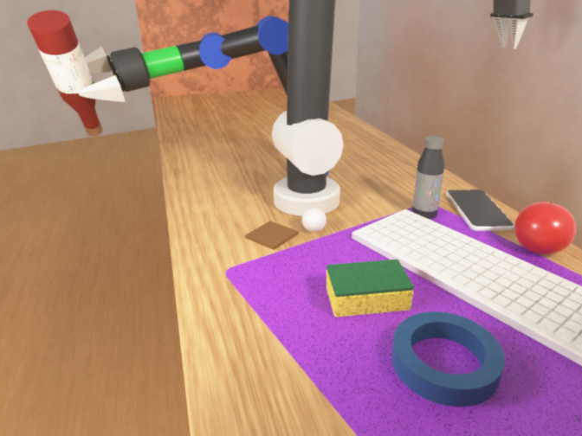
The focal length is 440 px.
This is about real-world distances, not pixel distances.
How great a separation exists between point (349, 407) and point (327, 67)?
50.5 cm

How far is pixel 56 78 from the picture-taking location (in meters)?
0.745

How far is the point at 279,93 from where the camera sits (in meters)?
1.702

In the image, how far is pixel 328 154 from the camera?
0.740 meters

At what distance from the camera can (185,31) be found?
1612 mm

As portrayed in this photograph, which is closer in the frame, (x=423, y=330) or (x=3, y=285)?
(x=423, y=330)

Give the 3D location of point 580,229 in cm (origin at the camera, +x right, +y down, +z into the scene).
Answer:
(63.1, 2.6, 92.3)

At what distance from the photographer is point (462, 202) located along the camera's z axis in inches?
31.13

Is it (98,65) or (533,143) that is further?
(533,143)

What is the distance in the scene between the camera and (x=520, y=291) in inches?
21.25

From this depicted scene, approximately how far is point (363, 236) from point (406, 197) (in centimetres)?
20.6

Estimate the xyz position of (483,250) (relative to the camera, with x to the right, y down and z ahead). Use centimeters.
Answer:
(28.3, 4.8, 62.8)

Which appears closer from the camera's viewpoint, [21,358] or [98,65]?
[98,65]

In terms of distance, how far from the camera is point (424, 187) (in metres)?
0.730

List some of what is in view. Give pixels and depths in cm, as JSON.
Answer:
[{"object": "bottle", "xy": [429, 178], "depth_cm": 72.1}, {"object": "phone", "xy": [479, 210], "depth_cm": 76.1}, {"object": "keyboard", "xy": [503, 286], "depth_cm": 55.3}, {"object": "ball", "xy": [313, 220], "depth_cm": 70.3}]

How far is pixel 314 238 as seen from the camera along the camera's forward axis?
709mm

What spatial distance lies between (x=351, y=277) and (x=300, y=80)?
333 mm

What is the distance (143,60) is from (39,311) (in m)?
1.193
